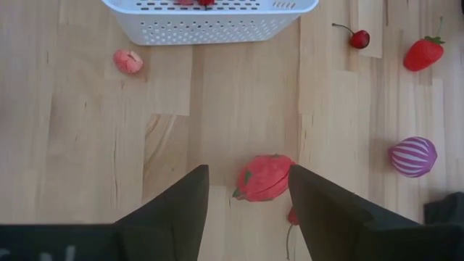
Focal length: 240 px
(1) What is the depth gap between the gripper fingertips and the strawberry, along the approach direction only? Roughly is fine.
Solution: roughly 25 centimeters
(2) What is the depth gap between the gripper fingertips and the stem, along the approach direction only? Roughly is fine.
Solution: roughly 26 centimeters
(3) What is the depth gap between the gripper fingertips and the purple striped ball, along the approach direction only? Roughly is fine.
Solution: roughly 17 centimeters
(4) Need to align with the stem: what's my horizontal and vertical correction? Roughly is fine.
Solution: right by 15 centimeters, then up by 8 centimeters
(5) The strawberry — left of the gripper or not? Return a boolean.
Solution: false
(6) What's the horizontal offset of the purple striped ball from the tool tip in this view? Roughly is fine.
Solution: right by 22 centimeters
